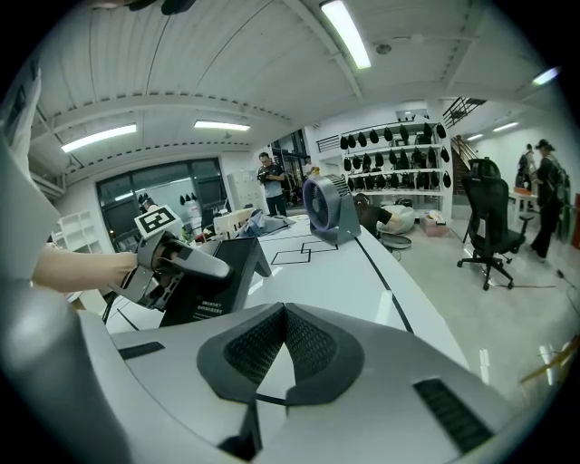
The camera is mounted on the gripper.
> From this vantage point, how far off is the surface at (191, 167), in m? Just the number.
3.427
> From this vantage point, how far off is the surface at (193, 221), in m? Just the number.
3.112
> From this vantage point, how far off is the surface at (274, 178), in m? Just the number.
2.475
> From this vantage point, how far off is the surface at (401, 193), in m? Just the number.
1.949
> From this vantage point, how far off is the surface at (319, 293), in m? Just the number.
0.217
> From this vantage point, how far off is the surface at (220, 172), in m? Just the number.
4.107
